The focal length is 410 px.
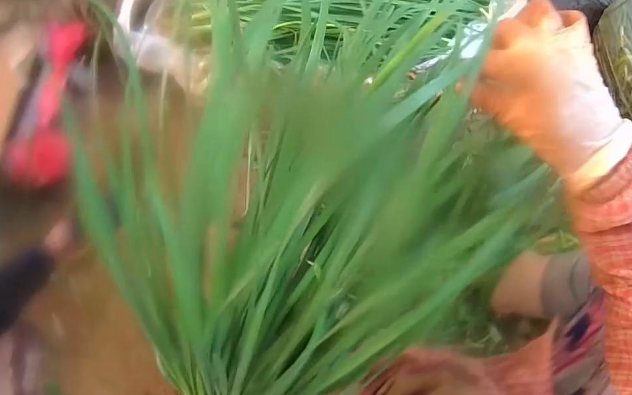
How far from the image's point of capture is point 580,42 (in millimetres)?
201

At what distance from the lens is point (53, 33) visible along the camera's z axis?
2.612ft

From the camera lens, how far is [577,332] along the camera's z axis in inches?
16.36

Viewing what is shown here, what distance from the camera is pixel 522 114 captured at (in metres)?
0.214

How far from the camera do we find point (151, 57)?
54.7cm

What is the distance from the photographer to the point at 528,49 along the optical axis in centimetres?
20.0
